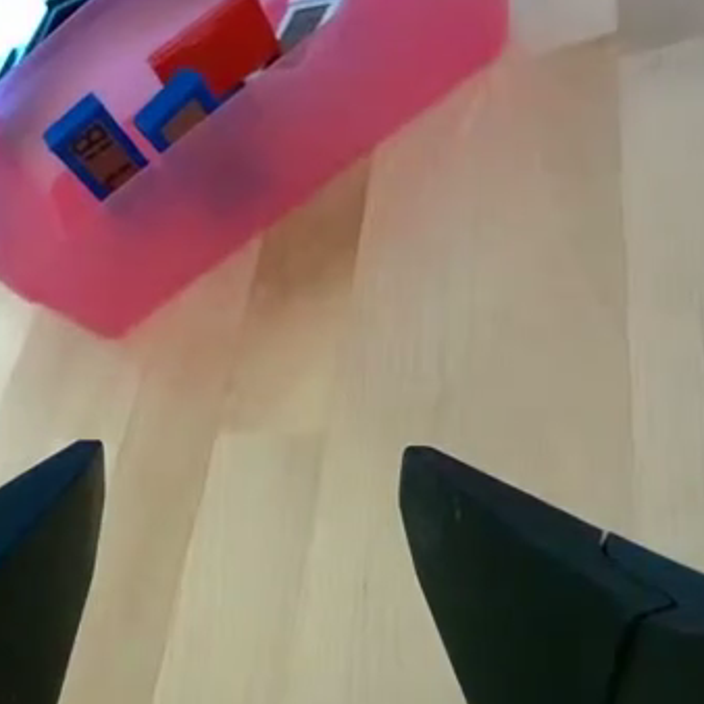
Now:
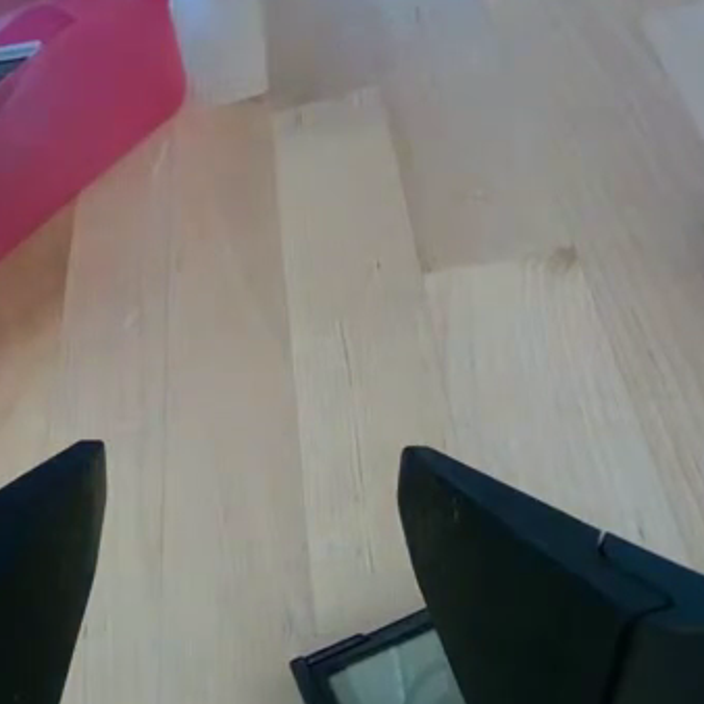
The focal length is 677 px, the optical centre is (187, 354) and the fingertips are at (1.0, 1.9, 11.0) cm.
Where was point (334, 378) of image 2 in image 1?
[685, 361]
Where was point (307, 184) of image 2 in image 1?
[663, 137]
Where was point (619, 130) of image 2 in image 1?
out of view
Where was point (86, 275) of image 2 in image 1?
[382, 231]
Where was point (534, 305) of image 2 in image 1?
out of view
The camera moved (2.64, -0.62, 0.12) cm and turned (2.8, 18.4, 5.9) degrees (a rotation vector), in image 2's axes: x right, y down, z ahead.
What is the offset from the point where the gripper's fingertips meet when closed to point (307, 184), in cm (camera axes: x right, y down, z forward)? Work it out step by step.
Match in image 1: (663, 137)
Lens distortion: too large to triangulate
Depth ≈ 26.8 cm
Right of the camera = (x − centre x) × depth ÷ focal length = (307 − 187) × 26.8 ÷ 677 = 4.8 cm
Down from the camera = (y − centre y) × depth ÷ focal length = (184 − 354) × 26.8 ÷ 677 = -6.7 cm
Offset = (right, down, depth) − fingertips = (4.8, -6.7, 26.8) − (1.0, 1.9, 11.0) = (3.8, -8.6, 15.8) cm
Between the fingers? no
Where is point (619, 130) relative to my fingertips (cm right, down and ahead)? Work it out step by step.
Match in image 1: out of view, so can't triangulate
Depth ≈ 23.1 cm
Right of the camera ≈ 14.9 cm
Down from the camera ≈ -7.8 cm
Offset = (right, down, depth) − fingertips = (14.9, -7.8, 23.1) − (1.0, 1.9, 11.0) = (13.9, -9.7, 12.1) cm
Between the fingers? no
